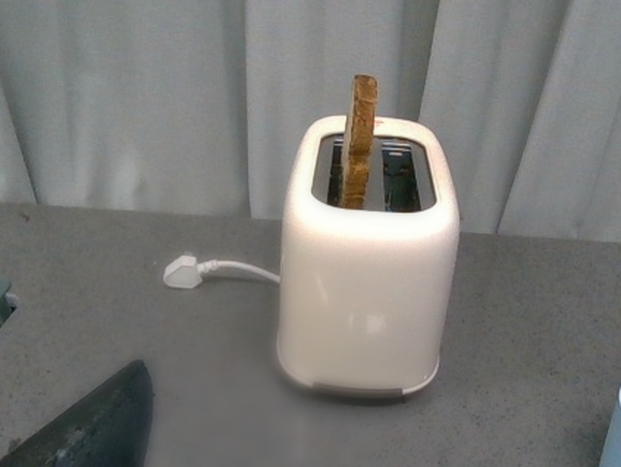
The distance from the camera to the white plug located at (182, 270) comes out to 59.7 cm.
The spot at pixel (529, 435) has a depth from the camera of 44.3 cm.
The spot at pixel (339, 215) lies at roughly 39.9 cm from the camera.
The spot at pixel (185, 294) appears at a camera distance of 59.6 cm.
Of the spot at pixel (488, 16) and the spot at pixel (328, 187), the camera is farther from the spot at pixel (488, 16).
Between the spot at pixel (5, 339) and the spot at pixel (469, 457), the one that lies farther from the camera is the spot at pixel (5, 339).
